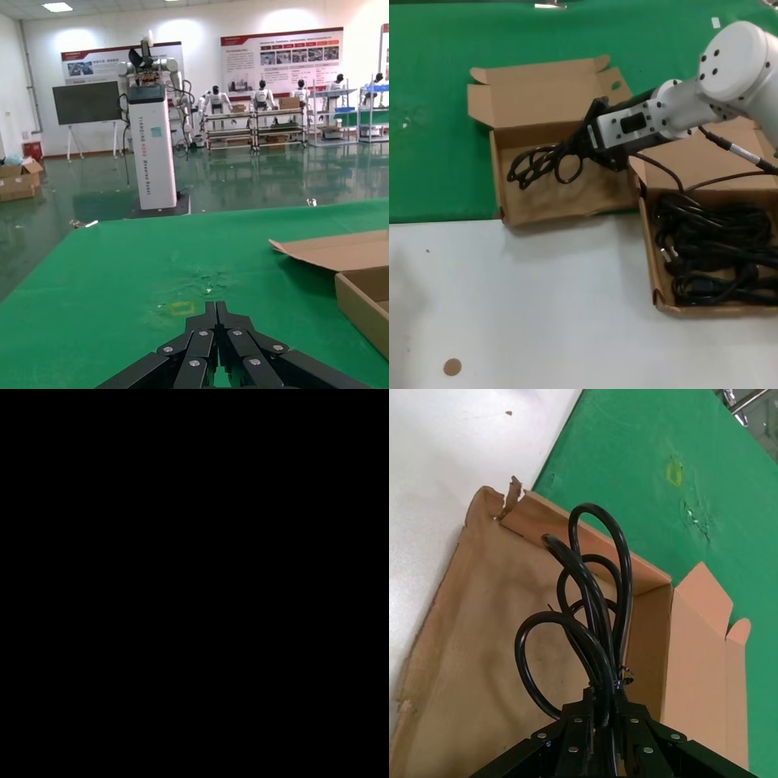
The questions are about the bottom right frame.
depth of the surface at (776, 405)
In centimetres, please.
I'd estimate 359.8 cm.
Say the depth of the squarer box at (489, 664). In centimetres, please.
Roughly 25.0 cm.
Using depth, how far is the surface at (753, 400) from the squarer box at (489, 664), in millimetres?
About 2556 mm, straight-line.
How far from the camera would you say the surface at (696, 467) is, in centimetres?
52.0 cm.
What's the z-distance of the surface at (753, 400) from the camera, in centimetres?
That's 210.5 cm.
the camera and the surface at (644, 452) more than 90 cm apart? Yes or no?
No.
